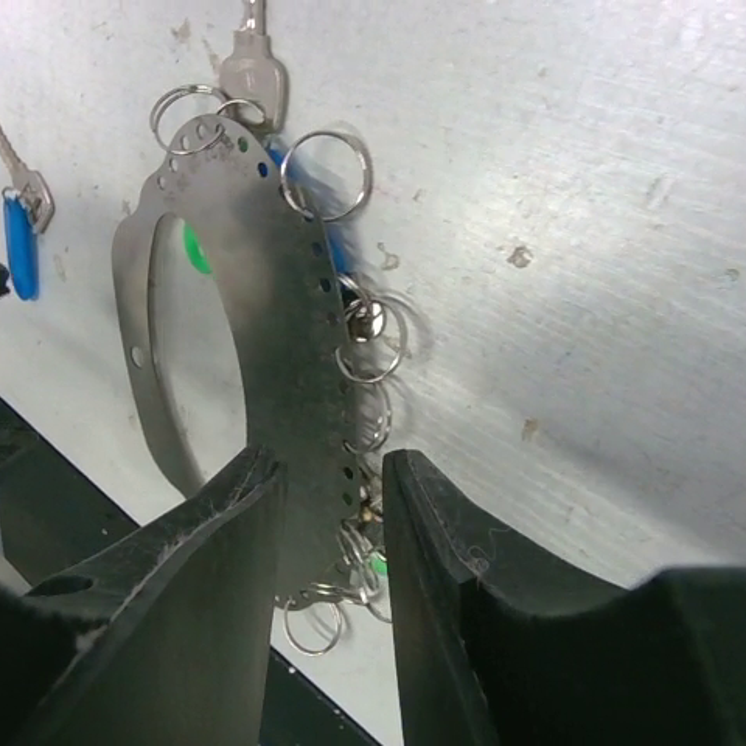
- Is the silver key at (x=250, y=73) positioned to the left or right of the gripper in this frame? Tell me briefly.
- The silver key at (x=250, y=73) lies to the gripper's left.
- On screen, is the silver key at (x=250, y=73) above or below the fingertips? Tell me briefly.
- In the image, the silver key at (x=250, y=73) is above the fingertips.
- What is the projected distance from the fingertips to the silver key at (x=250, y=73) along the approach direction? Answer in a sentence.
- The forward offset of the silver key at (x=250, y=73) from the gripper's fingertips along the gripper's axis is 4 inches.
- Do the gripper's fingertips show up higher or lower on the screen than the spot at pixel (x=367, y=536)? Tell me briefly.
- In the image, the gripper's fingertips appear higher than the spot at pixel (x=367, y=536).
